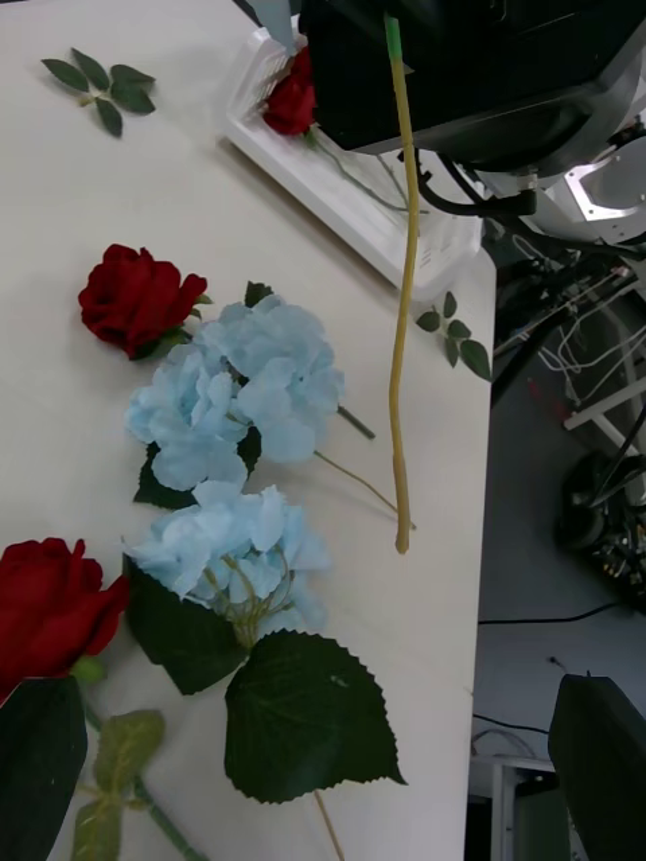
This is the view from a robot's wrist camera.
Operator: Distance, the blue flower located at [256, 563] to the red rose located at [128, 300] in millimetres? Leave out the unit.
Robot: 209
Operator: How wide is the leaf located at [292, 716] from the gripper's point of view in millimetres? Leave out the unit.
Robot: 83
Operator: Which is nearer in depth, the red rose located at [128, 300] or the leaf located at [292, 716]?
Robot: leaf
